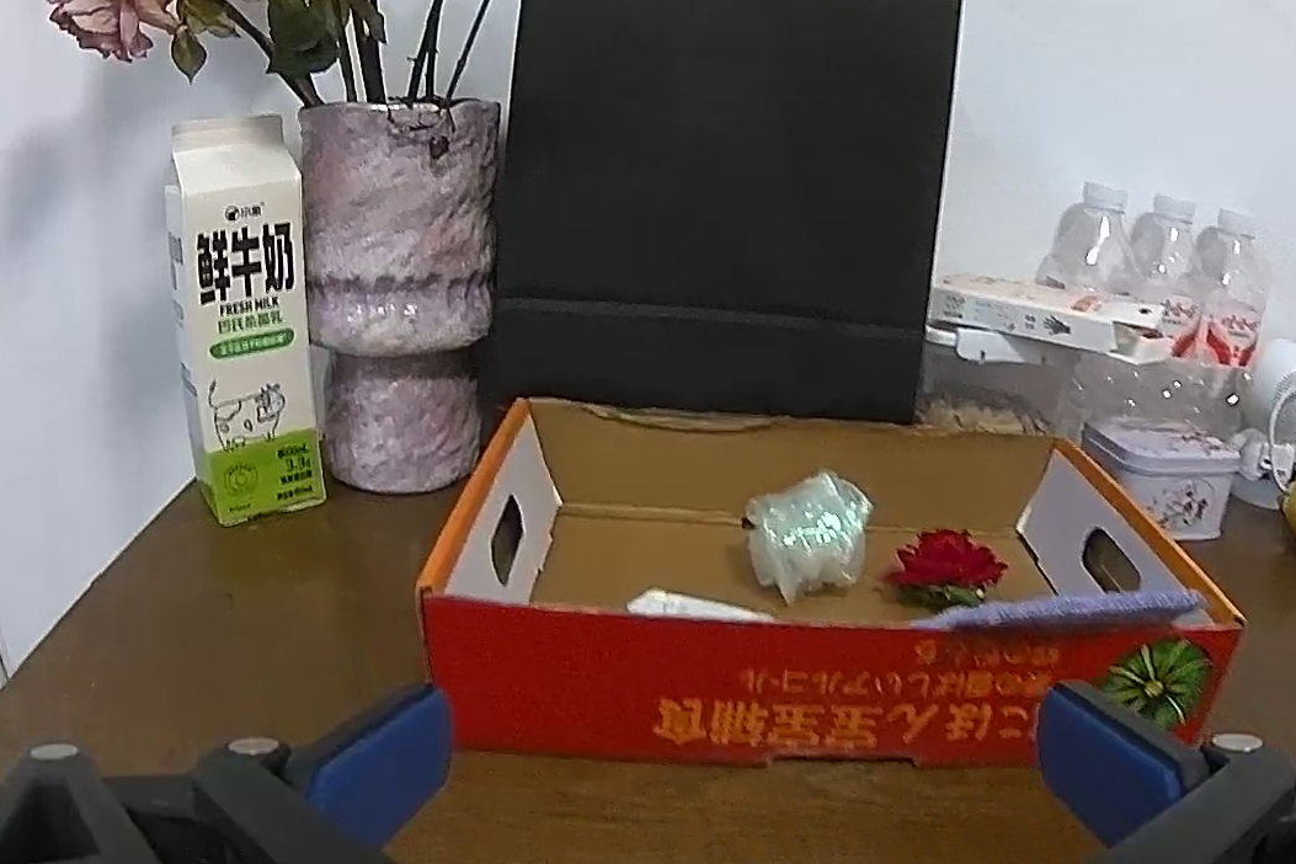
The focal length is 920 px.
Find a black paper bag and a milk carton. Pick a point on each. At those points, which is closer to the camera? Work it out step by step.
Black paper bag: pixel (720, 190), depth ≈ 50.9 cm
Milk carton: pixel (234, 201), depth ≈ 43.4 cm
Compare the depths: 43.4 < 50.9
Answer: milk carton
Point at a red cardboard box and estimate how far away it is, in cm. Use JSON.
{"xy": [582, 506], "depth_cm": 54.6}
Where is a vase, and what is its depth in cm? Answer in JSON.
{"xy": [398, 179], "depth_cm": 47.1}
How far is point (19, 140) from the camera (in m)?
0.53
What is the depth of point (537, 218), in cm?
50.5
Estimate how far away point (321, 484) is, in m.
0.53
